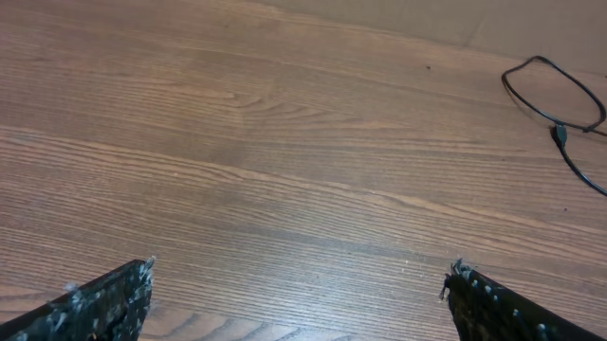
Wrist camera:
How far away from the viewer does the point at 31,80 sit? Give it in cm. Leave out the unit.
40

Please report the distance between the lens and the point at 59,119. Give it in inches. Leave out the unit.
15

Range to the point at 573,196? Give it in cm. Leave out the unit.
43

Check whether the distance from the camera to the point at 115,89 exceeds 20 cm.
yes

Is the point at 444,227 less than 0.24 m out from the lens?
no

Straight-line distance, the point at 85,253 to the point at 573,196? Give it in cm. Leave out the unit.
60

